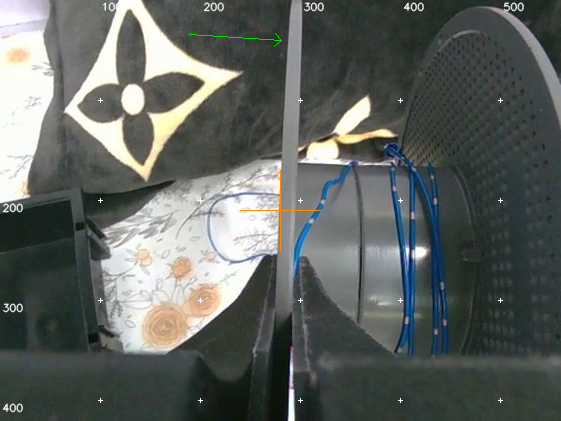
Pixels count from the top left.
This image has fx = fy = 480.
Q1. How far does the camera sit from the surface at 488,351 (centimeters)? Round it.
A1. Approximately 14cm.

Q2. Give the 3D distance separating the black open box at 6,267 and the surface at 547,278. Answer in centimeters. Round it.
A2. Looks like 46cm.

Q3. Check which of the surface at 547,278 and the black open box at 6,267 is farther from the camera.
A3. My answer is the black open box at 6,267.

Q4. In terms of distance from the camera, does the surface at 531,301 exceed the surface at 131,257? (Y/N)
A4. N

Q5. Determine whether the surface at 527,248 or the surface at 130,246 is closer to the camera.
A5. It looks like the surface at 527,248 is nearer.

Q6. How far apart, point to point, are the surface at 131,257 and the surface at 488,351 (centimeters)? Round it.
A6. ~38cm

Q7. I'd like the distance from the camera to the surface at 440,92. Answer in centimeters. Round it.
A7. The surface at 440,92 sits about 18cm away.

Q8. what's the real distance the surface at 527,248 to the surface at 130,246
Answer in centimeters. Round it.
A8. About 40cm.

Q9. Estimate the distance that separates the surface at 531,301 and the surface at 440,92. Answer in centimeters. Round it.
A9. That's roughly 10cm.

